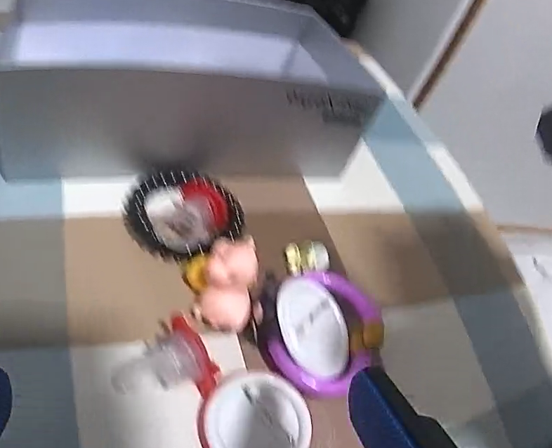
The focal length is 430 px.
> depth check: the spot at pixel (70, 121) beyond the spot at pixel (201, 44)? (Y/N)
N
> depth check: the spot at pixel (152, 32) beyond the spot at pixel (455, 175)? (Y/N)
N
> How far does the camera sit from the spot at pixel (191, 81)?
15.4 centimeters from the camera.
